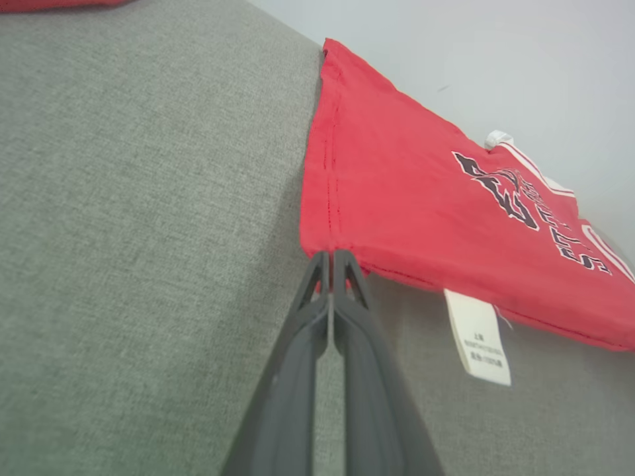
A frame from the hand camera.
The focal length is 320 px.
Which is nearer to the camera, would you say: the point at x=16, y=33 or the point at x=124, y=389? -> the point at x=124, y=389
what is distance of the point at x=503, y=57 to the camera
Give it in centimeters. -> approximately 51.4 centimeters
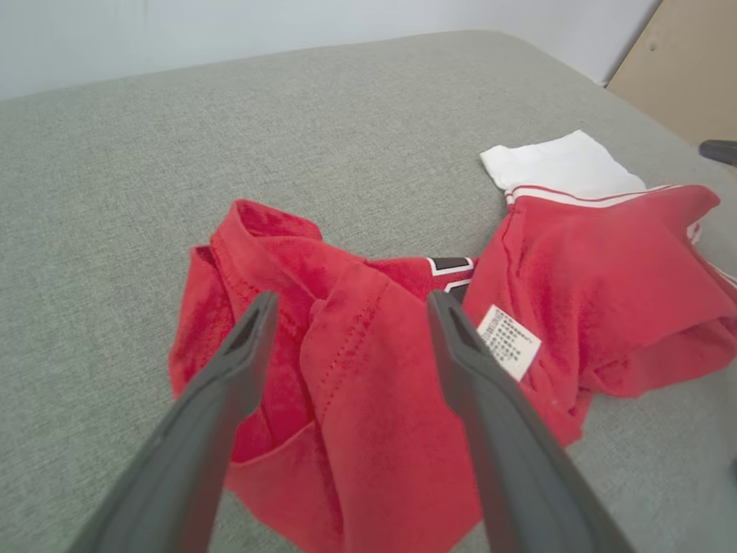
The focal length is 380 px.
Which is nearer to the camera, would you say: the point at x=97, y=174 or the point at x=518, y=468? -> the point at x=518, y=468
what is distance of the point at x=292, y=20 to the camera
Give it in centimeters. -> approximately 51.2 centimeters
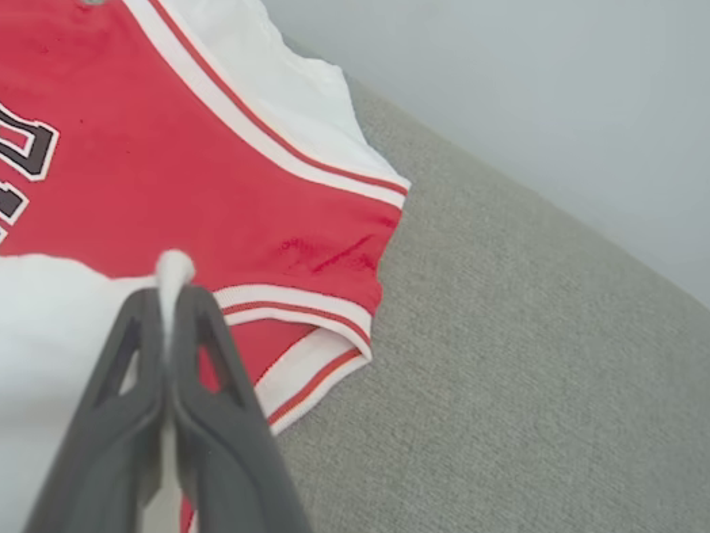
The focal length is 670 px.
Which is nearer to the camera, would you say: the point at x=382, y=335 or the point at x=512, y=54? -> the point at x=382, y=335
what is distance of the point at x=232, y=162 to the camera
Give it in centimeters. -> approximately 28.4 centimeters
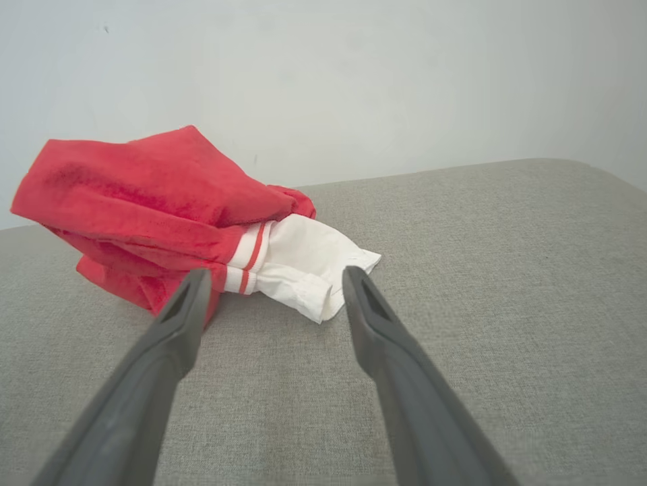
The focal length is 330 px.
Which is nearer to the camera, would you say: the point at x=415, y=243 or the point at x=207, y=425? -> the point at x=207, y=425
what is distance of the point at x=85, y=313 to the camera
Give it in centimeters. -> approximately 27.1 centimeters
